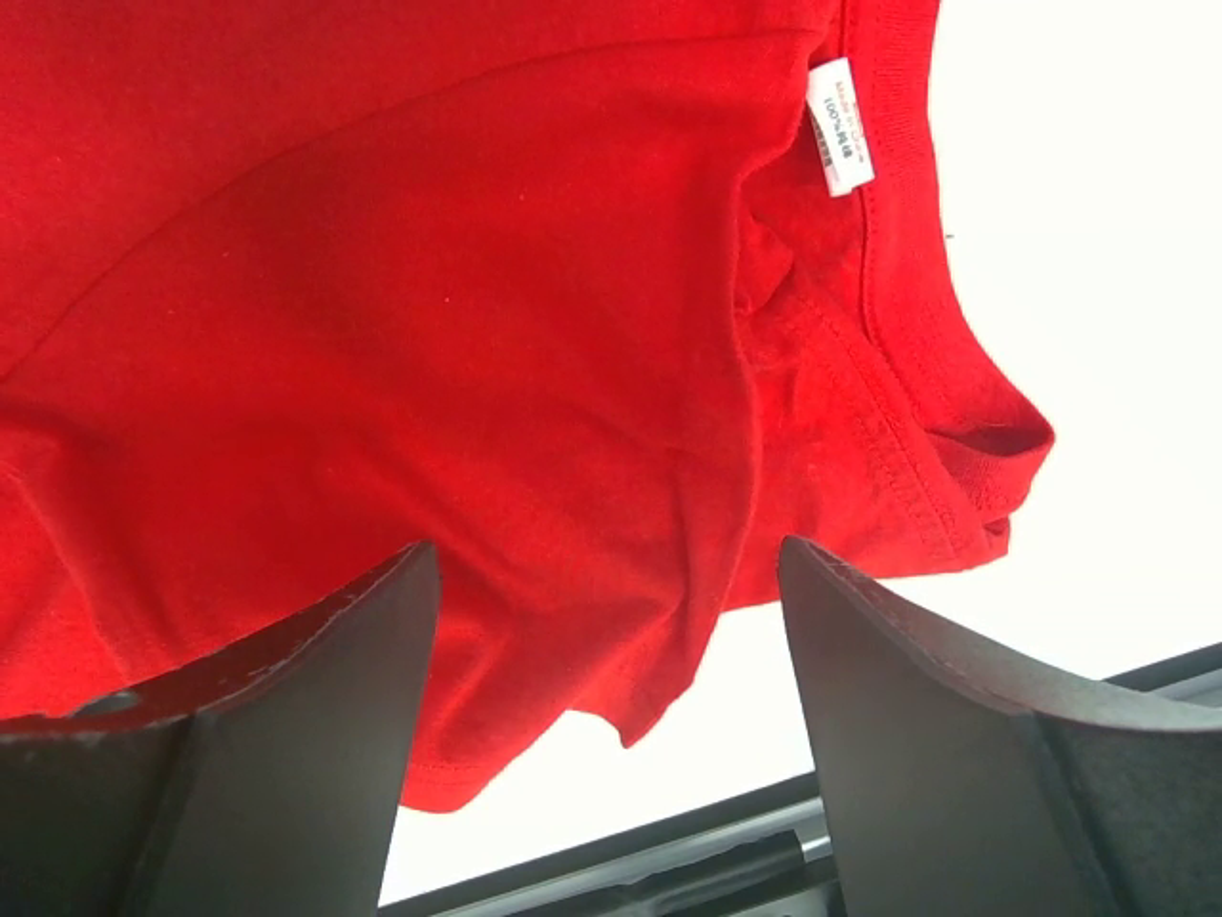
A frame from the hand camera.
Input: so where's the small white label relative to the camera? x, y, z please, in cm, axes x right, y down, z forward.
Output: 4.5, -7.9, 15.5
